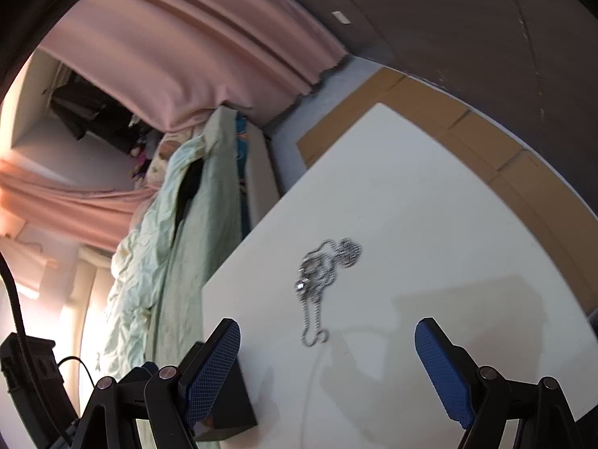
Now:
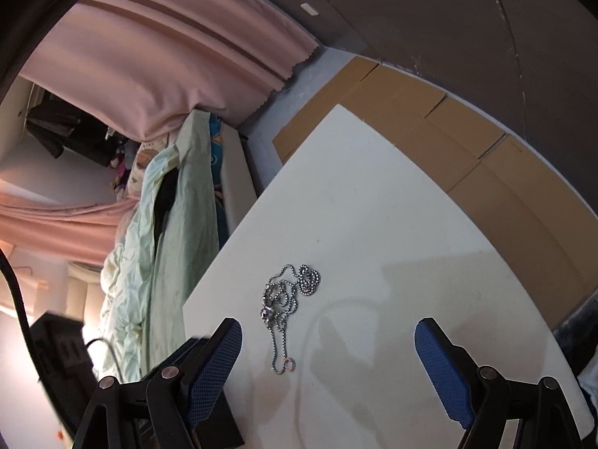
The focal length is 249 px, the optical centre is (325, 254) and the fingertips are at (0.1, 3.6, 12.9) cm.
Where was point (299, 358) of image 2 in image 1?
[332, 329]
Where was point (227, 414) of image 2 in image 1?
[242, 395]
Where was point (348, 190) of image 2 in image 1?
[390, 175]
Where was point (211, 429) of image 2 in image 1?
[225, 407]
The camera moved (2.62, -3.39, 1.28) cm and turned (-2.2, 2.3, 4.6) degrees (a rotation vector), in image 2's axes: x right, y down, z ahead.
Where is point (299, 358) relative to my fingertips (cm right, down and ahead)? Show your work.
Same point in image 1: (332, 329)
Lens distortion: too large to triangulate
Depth: about 20.5 cm
Right of the camera: about -2.3 cm
Down from the camera: about 9.2 cm
Offset = (right, down, depth) - fingertips = (-2.3, 9.2, 20.5) - (0.1, 3.6, 12.9) = (-2.4, 5.6, 7.6) cm
Between the fingers? no
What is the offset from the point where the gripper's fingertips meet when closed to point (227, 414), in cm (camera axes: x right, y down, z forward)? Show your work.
Same point in image 1: (242, 395)
Lens distortion: too large to triangulate
Depth: about 24.8 cm
Right of the camera: about -12.3 cm
Down from the camera: about 20.2 cm
Offset = (right, down, depth) - fingertips = (-12.3, 20.2, 24.8) - (0.1, 3.6, 12.9) = (-12.4, 16.6, 11.9) cm
Between the fingers? no
